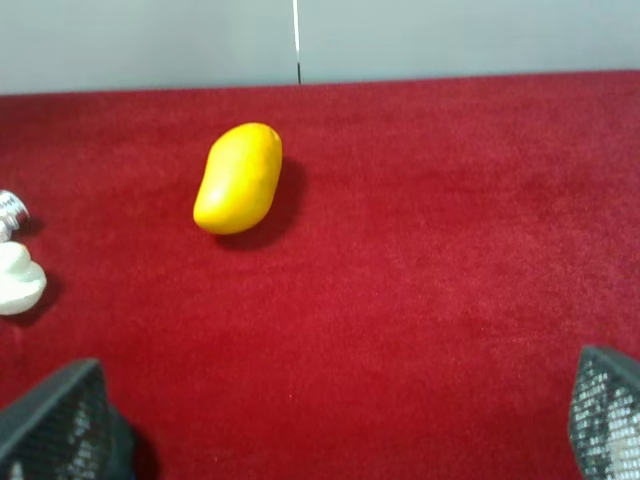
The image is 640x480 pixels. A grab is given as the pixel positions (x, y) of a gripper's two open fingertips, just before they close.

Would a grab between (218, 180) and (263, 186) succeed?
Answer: No

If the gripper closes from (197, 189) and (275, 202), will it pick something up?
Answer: Yes

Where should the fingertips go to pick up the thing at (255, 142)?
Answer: [[197, 180], [285, 186]]

